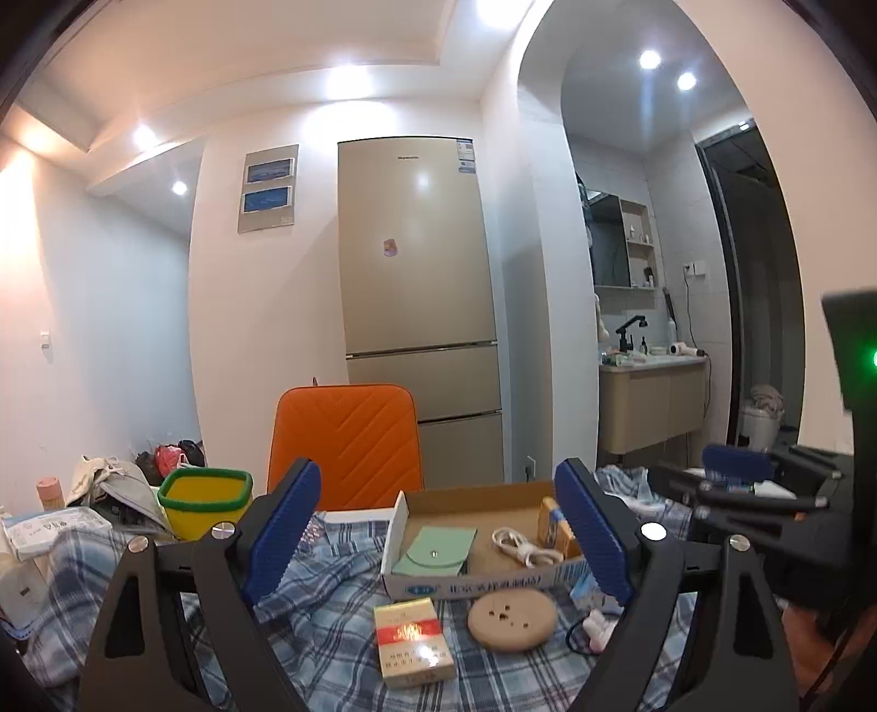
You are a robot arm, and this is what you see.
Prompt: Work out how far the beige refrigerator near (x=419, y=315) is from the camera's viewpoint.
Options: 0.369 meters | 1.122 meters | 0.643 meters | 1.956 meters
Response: 1.122 meters

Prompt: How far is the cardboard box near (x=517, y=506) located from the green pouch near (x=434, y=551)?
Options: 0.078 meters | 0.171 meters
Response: 0.171 meters

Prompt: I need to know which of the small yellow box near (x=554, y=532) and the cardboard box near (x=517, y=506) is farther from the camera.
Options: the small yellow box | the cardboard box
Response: the cardboard box

